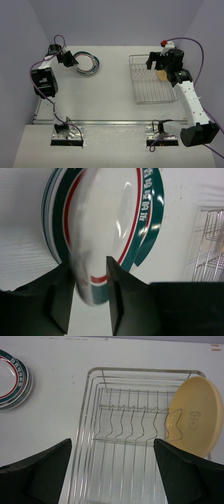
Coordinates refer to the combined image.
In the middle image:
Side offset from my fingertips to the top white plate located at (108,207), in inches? 0.9 to the right
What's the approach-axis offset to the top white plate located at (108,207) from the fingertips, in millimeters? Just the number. 109
